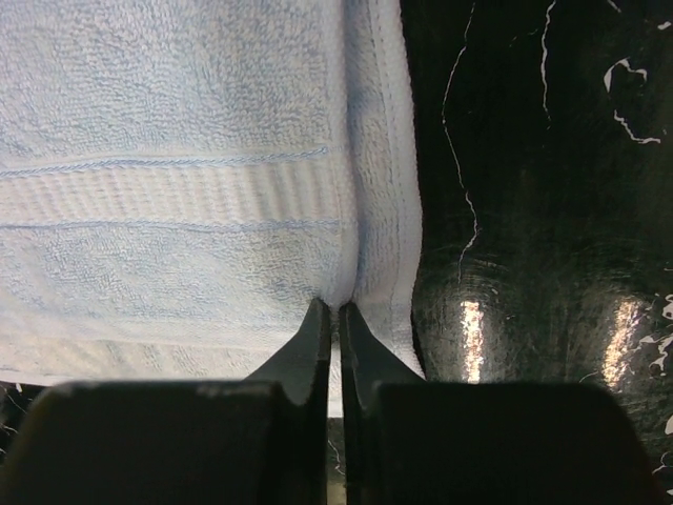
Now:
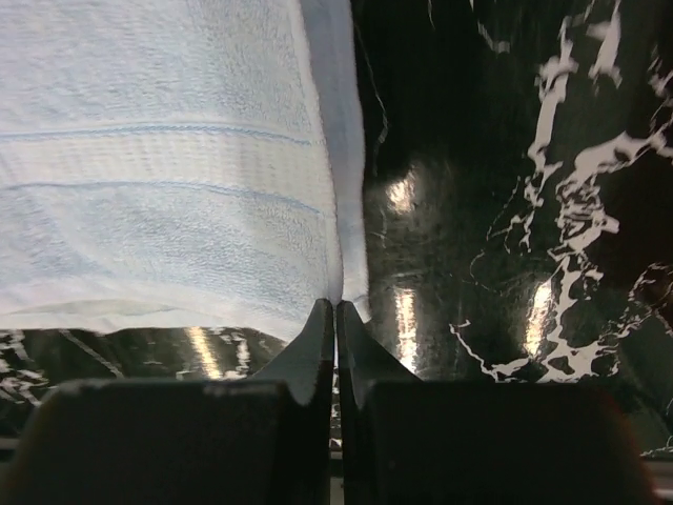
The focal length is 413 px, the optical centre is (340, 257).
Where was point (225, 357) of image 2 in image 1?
hidden
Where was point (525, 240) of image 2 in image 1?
[658, 362]
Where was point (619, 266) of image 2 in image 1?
out of view
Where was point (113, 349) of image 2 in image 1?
hidden
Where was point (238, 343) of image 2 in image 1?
hidden
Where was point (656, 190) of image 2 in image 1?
out of view
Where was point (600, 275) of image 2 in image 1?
out of view
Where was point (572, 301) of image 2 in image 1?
out of view
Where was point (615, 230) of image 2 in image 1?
out of view
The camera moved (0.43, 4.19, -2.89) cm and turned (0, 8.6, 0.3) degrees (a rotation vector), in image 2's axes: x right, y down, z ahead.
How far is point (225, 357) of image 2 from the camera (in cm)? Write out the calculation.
Same point in image 1: hidden, so can't triangulate
Depth ≈ 24.4 cm
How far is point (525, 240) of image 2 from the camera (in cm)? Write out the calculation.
Same point in image 1: (658, 362)
Lens distortion: small
Corrected for the turn = (658, 362) rotated by (0, -8.6, -0.3) degrees = (569, 351)
Shift in y = 351 - 240 = 111 px
Pixels from centre = 351 - 257 = 94 px
Depth = (focal length * move down - pixels from centre * move ahead) / shift = (413 * 4.19 - 94 * (-2.89)) / 111 = (1730.47 - (-271.66)) / 111 = 2002.13 / 111 = 18.0 cm
